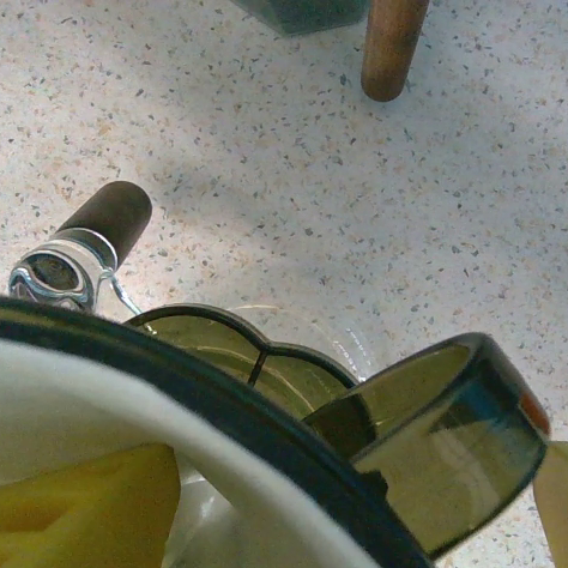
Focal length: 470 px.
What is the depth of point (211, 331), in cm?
10.9
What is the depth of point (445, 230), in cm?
22.6
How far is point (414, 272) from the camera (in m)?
0.227
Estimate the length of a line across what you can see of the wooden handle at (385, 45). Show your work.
Real span ≈ 1.9 cm
Edges: (366, 40), (413, 53)
Span in the image = sqrt((413 - 366)^2 + (53 - 40)^2) = 49 px
